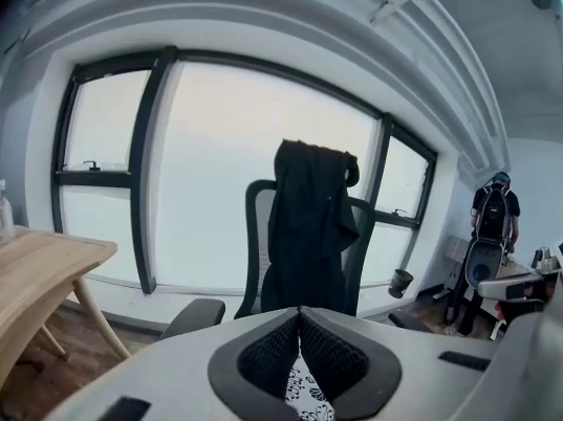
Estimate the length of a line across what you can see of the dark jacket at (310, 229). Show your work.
Real span ≈ 31.3 cm
Endpoints: (269, 225), (358, 234)
Apparent span = sqrt((358 - 269)^2 + (234 - 225)^2) = 89 px
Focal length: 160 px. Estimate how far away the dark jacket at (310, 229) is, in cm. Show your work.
Distance from the camera = focal length * real span / apparent span = 160 * 31.3 / 89 = 56.3 cm
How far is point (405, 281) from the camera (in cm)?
132.6
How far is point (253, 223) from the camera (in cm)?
51.6
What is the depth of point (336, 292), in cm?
51.1
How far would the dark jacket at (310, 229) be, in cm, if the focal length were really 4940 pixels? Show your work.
Distance from the camera = focal length * real span / apparent span = 4940 * 31.3 / 89 = 1737.3 cm
